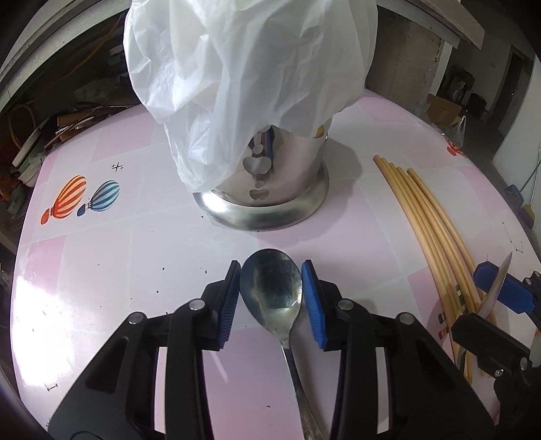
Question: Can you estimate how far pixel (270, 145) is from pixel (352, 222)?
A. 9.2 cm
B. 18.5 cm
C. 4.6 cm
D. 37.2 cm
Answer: A

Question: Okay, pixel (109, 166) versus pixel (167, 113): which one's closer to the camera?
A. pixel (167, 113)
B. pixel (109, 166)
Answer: A

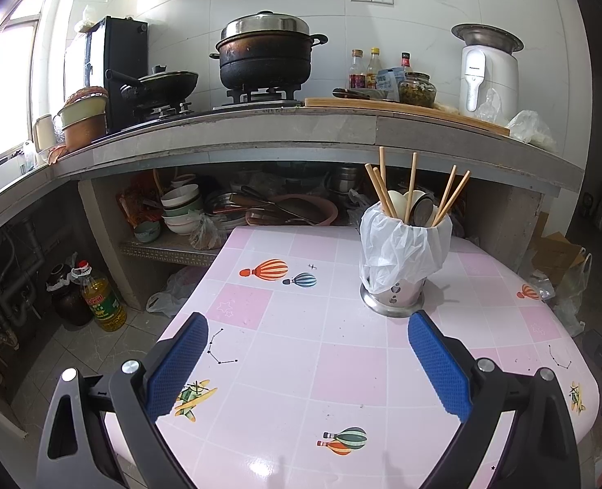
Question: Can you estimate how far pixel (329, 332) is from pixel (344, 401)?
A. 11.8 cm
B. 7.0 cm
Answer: A

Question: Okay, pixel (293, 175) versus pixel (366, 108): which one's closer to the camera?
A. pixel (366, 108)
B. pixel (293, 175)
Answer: A

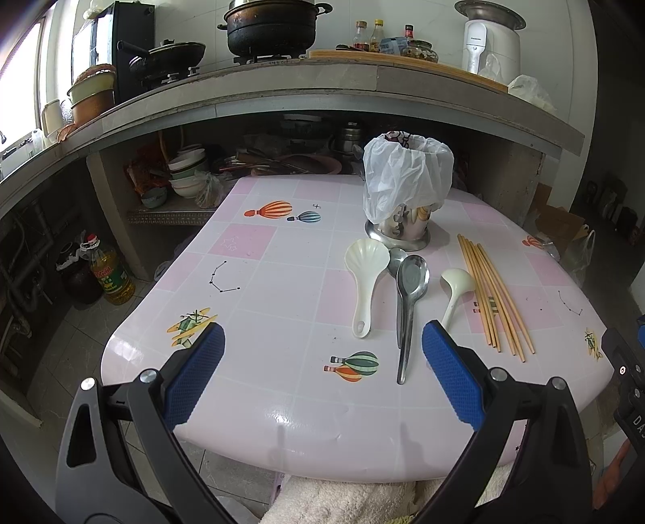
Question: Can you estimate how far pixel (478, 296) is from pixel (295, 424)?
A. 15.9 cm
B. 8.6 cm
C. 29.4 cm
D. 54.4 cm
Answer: C

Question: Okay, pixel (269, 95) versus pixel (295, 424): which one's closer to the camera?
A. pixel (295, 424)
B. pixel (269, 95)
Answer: A

